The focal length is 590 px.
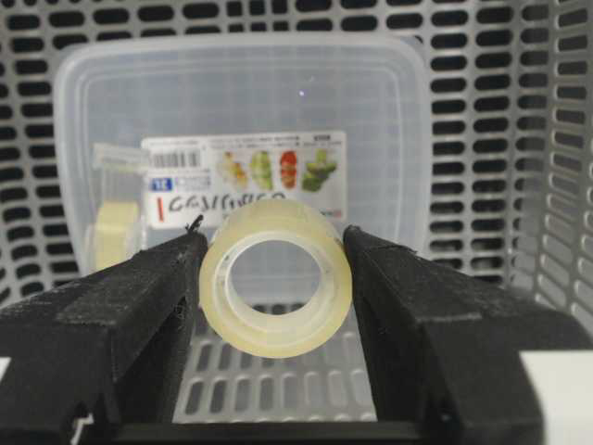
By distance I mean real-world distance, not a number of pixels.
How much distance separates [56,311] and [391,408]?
66mm

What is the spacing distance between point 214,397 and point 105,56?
0.215 metres

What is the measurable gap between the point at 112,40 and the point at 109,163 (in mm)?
68

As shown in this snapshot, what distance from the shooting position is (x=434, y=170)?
0.382 meters

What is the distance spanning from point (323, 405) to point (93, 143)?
0.208 metres

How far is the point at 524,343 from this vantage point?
3.32 inches

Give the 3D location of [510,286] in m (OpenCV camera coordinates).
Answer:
(0.155, 0.047, 0.406)

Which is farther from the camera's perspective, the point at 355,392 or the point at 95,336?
the point at 355,392

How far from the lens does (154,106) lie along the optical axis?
0.328 meters

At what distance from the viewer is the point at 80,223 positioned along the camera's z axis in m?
0.340

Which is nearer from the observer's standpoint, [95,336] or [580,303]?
[95,336]

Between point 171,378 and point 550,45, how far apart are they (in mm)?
304

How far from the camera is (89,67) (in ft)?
1.050

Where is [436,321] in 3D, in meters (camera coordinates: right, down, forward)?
(0.023, 0.016, 0.091)

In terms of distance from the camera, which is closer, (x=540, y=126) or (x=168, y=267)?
(x=168, y=267)

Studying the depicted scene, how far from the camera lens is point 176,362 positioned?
0.141 meters

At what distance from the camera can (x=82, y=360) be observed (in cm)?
9.3

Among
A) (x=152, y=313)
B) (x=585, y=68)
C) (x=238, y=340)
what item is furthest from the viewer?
(x=585, y=68)

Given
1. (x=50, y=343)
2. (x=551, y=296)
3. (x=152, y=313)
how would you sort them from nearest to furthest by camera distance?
(x=50, y=343) < (x=152, y=313) < (x=551, y=296)

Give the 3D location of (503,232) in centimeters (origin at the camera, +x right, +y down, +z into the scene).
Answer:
(14.4, 0.9, 38.9)

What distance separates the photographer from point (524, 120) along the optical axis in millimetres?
371

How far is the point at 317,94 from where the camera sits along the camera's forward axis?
1.072 feet

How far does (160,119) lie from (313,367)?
0.601 feet
